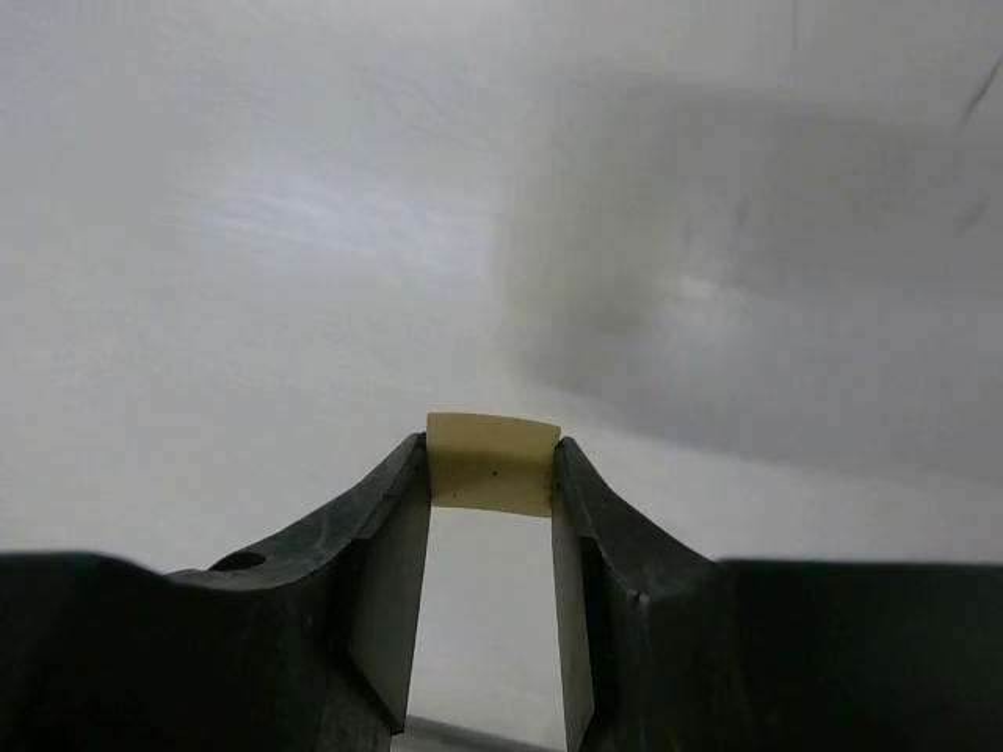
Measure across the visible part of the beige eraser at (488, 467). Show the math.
Real size ≈ 2.1 cm
Edges: (485, 507), (494, 417)
Size in the image = √((494 - 485)² + (507 - 417)²) = 90 px
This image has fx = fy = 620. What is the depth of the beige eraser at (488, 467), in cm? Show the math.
Depth = focal length × real size / size in the image = 620 × 2.1 / 90 = 14.5 cm
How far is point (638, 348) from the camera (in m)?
0.17
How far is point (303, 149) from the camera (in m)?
0.15
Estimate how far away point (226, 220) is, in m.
0.17
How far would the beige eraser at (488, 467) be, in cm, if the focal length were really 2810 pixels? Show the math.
Depth = focal length × real size / size in the image = 2810 × 2.1 / 90 = 65.6 cm
